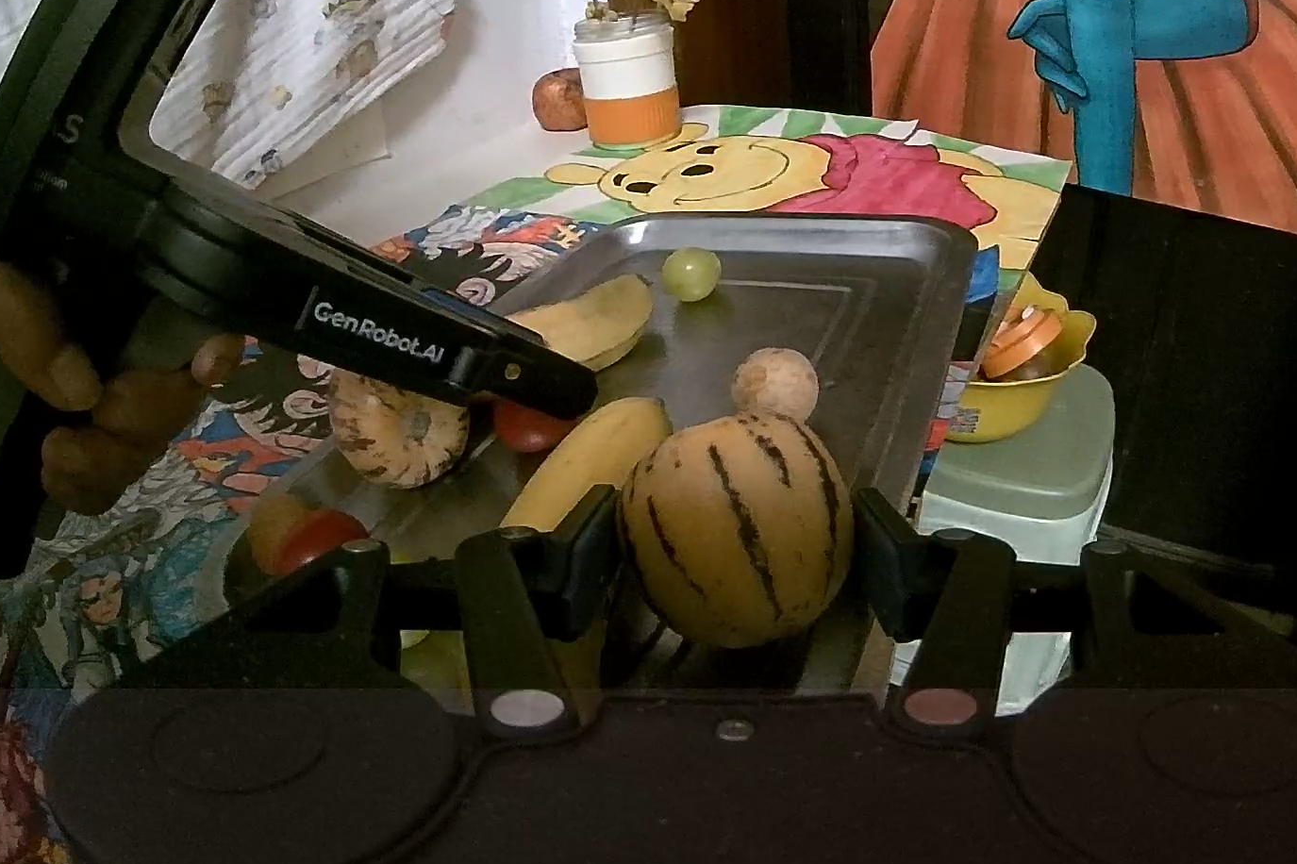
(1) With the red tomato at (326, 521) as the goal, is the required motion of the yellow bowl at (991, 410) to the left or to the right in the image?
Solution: left
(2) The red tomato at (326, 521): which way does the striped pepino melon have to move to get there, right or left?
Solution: left
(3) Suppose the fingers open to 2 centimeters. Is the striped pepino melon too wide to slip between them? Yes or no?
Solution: Yes.
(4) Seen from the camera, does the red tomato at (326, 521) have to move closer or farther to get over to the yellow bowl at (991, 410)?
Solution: farther
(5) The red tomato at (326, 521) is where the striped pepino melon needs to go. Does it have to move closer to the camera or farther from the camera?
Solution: farther
